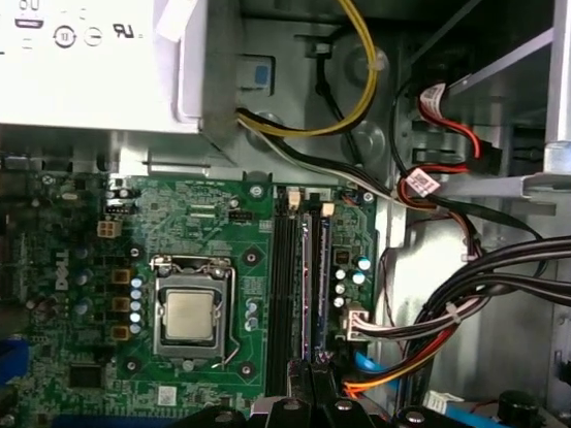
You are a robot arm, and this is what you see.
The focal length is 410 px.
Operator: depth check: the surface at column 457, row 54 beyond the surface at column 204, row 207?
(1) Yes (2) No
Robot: (2)
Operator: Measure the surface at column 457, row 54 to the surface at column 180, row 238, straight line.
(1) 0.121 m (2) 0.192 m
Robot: (2)
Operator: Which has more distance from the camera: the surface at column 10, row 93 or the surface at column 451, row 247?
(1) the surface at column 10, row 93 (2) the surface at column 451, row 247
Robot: (2)
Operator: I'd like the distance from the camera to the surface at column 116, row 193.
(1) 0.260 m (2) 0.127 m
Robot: (1)
